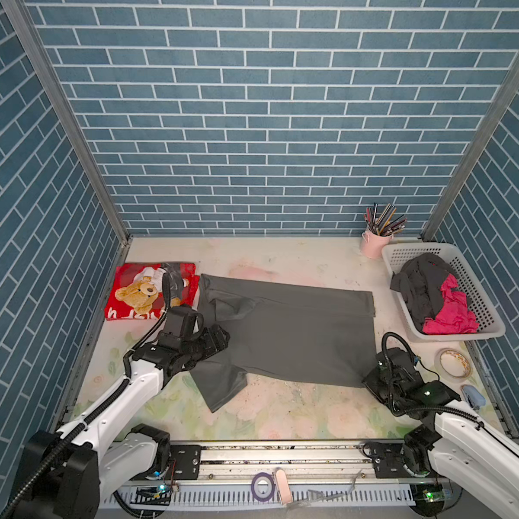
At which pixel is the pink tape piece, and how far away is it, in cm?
(284, 490), 69.3 cm
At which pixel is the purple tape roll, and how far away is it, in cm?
(262, 474), 74.2 cm
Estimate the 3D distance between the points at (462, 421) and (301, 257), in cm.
73.7
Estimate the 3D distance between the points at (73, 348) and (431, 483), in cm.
101.8
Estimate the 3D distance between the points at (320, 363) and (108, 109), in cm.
93.5
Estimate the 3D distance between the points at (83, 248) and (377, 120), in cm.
97.1
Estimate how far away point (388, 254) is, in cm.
105.0
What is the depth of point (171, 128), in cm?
94.4
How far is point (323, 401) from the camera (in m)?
0.848
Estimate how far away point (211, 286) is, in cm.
105.1
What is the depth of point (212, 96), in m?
0.872
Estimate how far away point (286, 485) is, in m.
0.696
